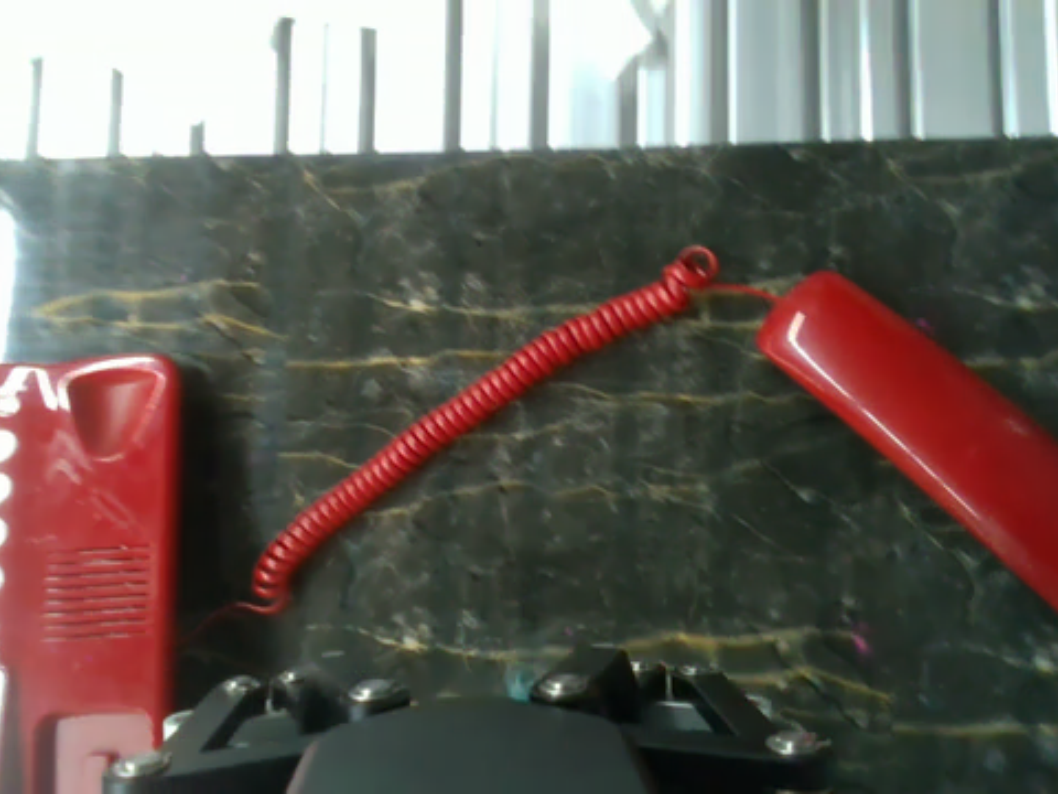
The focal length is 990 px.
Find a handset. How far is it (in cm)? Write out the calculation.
Position in the image: (962, 442)
Endpoints: (951, 512), (1032, 421)
Span in pixels = sqrt((1032 - 951)^2 + (512 - 421)^2) = 122 px
Actual span ≈ 4.7 cm
Depth = focal length * actual span / span in pixels = 990 * 4.7 / 122 = 38.1 cm
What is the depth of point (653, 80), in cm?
45.0
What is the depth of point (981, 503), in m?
0.38
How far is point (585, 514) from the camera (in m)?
0.43
